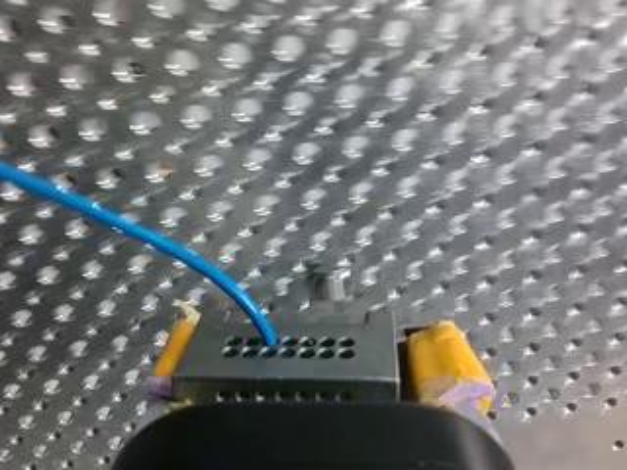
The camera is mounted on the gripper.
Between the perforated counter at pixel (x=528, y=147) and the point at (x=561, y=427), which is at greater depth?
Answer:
point at (x=561, y=427)
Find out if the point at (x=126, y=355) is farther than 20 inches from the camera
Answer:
no
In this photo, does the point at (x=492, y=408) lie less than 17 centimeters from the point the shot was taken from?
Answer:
no
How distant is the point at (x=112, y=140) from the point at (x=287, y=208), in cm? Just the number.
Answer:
7.4
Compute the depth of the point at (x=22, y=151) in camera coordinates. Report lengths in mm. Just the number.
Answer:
235
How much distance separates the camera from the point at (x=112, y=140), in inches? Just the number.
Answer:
9.2
